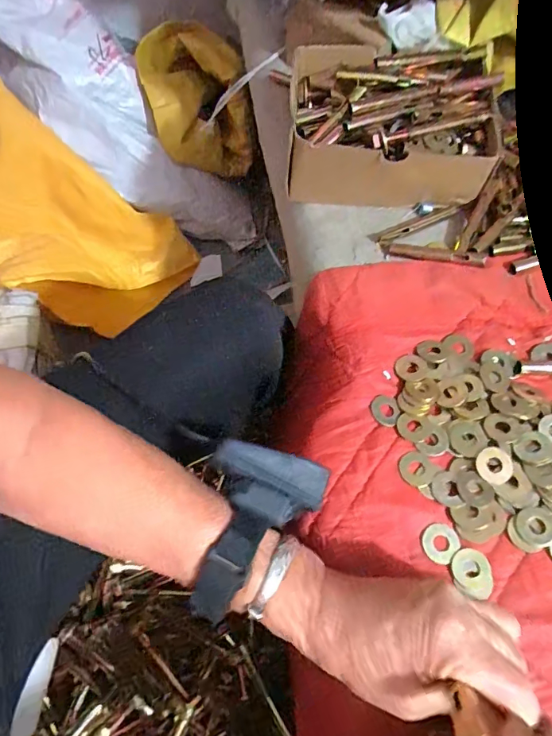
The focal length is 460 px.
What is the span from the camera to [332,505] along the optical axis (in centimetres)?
32.0

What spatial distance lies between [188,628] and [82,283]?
576mm

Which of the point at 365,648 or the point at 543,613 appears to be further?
the point at 543,613

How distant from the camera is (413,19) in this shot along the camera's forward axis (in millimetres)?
483

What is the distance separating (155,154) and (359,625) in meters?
0.92

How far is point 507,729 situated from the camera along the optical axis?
0.700 feet

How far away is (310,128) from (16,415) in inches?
15.56

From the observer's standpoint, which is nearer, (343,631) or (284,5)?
(343,631)

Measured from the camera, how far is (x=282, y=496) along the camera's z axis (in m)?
0.27

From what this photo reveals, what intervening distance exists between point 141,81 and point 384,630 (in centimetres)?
105.7

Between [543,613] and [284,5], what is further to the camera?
[284,5]

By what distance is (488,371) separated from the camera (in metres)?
0.36

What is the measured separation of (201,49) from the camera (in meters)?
1.01

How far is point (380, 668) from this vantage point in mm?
231

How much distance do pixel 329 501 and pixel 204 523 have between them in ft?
0.33

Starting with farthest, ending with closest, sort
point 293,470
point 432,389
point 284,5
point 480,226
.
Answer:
point 284,5, point 480,226, point 432,389, point 293,470

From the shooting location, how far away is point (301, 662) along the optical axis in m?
0.44

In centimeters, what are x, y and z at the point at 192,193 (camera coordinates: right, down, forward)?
(-17.4, -36.6, 97.3)

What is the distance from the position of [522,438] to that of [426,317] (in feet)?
0.40

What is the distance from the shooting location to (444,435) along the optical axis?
0.34m

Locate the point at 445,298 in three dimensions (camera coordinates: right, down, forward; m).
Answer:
(0.147, -0.060, 0.401)

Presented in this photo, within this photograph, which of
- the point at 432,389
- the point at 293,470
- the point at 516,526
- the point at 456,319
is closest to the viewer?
the point at 293,470

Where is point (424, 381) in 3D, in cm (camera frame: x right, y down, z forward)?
(11.5, 1.1, 36.0)
